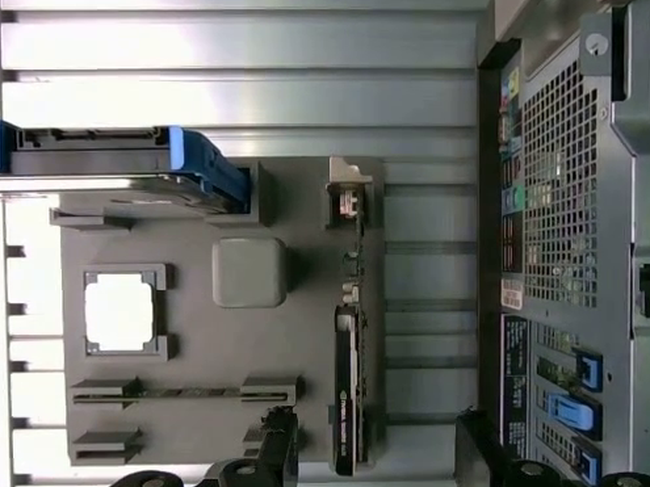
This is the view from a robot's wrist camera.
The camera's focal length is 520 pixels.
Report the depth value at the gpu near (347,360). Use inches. 10.7 inches.
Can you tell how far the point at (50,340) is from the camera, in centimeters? 36.3 centimeters.
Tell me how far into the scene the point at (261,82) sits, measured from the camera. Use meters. 0.360 meters.
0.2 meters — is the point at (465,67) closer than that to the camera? No.
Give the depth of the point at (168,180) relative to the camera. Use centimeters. 20.9 centimeters.
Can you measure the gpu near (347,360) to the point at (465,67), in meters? 0.215 meters.
